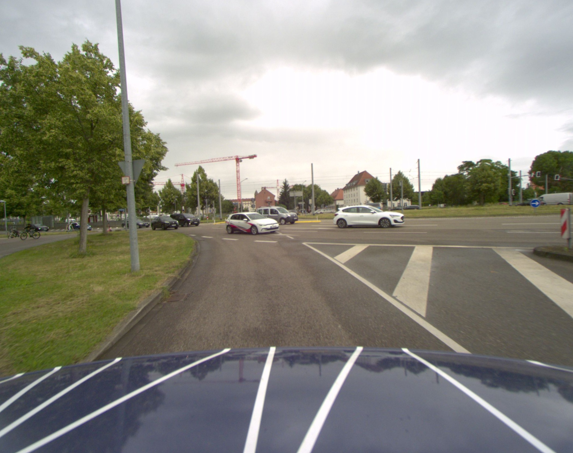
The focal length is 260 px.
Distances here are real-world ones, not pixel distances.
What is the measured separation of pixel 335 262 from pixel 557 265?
4962 millimetres

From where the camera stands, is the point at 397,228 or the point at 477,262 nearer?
the point at 477,262

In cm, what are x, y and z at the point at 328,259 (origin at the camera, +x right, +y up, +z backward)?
(129, -103, -825)

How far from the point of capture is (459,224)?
17025 millimetres

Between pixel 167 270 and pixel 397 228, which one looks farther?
pixel 397 228

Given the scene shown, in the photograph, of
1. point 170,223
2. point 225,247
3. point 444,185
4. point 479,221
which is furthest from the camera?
point 444,185

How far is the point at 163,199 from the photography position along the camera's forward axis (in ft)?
237

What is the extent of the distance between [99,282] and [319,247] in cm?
744

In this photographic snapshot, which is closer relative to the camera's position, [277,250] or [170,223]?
[277,250]

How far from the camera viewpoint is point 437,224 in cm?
1772

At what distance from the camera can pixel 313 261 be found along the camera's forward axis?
8046mm

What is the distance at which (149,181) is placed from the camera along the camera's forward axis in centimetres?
2044

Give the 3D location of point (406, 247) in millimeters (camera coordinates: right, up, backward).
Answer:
(4369, -763, -9699)

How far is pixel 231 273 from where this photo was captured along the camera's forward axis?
703 centimetres

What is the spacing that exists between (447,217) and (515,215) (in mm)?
4248

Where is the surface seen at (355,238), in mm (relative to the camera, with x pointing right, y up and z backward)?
(3309, -574, -12687)

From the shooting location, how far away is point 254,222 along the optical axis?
16.3 meters

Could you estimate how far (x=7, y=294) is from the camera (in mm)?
5884

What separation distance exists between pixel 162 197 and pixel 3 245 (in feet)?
177

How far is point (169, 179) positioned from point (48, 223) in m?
29.2

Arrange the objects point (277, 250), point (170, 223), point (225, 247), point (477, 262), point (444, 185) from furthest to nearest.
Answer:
point (444, 185) > point (170, 223) > point (225, 247) > point (277, 250) > point (477, 262)

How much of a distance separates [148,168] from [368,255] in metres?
15.3

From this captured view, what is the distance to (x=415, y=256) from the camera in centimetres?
809
